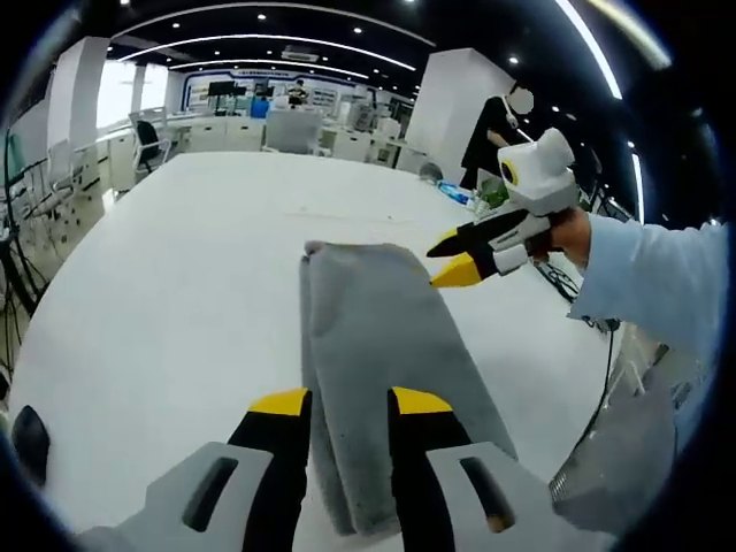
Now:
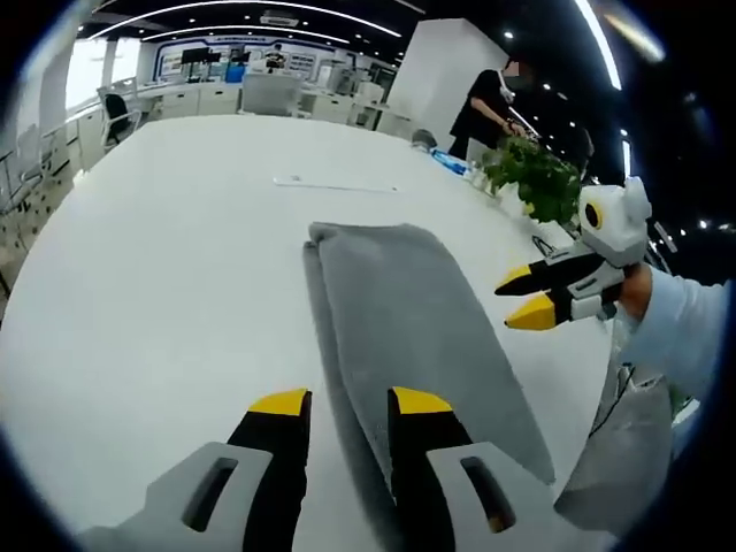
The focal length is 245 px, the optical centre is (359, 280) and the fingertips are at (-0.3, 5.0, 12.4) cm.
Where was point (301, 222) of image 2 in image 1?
[301, 241]
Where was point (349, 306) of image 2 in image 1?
[331, 313]
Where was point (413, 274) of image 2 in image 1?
[388, 282]
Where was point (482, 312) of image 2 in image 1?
[448, 314]
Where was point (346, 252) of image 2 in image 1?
[332, 265]
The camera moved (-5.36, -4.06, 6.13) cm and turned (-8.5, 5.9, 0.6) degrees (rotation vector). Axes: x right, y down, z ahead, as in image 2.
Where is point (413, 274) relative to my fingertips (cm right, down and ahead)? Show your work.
Match in image 1: (388, 282)
Lens distortion: small
Corrected for the turn = (388, 282) rotated by (8.5, -5.9, -0.6) degrees = (363, 245)
Parallax in x = 363 - 413 = -50 px
Pixels from centre = 363 - 359 = 4 px
Depth = (focal length * move right - pixels from centre * move ahead) / parallax = (245 * (-5.36) - 4 * 6.13) / (-50) = (-1313.2 - 24.52) / (-50) = -1337.72 / (-50) = 26.8 cm
Right of the camera = (x - centre x) * depth / focal length = (413 - 359) * 26.8 / 245 = 5.9 cm
Down from the camera = (y - centre y) * depth / focal length = (274 - 280) * 26.8 / 245 = -0.7 cm
Offset = (right, down, depth) - fingertips = (5.9, -0.7, 26.8) - (-0.3, 5.0, 12.4) = (6.2, -5.7, 14.4) cm
Between the fingers? no
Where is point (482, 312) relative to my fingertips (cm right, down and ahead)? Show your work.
Match in image 1: (448, 314)
Lens distortion: too large to triangulate
Depth by eye: about 26.1 cm
Right of the camera: about 14.5 cm
Down from the camera: about 3.7 cm
Offset = (right, down, depth) - fingertips = (14.5, 3.7, 26.1) - (-0.3, 5.0, 12.4) = (14.8, -1.3, 13.7) cm
Between the fingers? no
